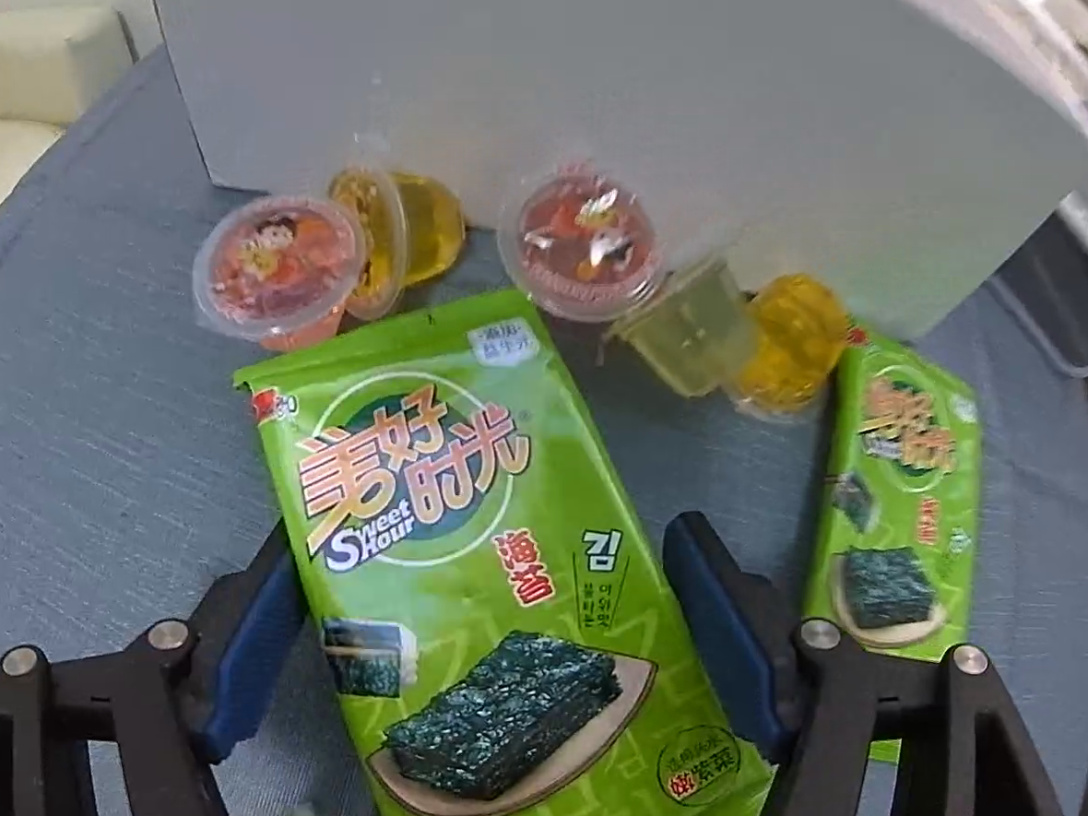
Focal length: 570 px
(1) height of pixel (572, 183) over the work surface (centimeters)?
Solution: It's 3.4 cm up.
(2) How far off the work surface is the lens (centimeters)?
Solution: The camera is at 14.3 cm.
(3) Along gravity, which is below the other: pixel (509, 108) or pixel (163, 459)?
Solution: Pixel (163, 459) is lower.
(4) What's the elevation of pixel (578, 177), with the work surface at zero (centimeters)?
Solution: Its height is 3.5 cm.
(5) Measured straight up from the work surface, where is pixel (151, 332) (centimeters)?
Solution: It's 0.0 cm up.
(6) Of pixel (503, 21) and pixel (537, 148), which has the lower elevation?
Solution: Pixel (537, 148) is lower.
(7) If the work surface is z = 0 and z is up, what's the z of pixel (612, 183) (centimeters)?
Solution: It's 3.5 cm up.
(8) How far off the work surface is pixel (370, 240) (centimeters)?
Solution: Its height is 2.8 cm.
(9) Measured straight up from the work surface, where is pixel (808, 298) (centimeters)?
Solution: It's 2.9 cm up.
